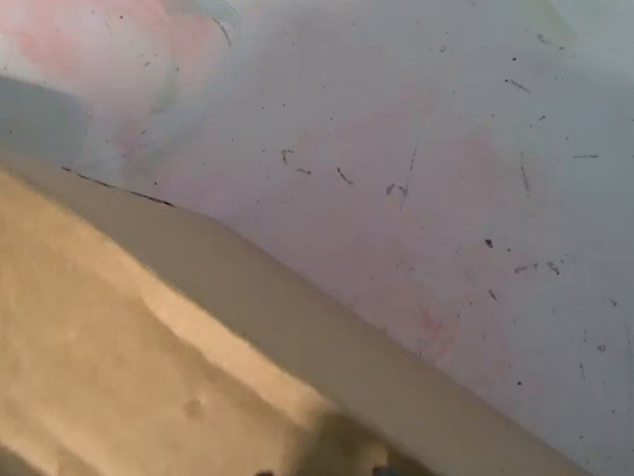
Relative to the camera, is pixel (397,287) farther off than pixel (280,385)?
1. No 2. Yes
2. Yes
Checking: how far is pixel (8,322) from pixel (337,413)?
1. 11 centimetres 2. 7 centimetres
2. 7 centimetres
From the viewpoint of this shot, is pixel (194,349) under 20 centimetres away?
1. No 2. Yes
2. Yes
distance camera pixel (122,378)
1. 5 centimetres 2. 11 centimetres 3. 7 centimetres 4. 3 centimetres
2. 11 centimetres
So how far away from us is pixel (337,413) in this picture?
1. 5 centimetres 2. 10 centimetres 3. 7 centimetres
2. 10 centimetres
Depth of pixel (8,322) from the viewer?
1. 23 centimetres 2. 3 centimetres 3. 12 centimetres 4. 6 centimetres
3. 12 centimetres
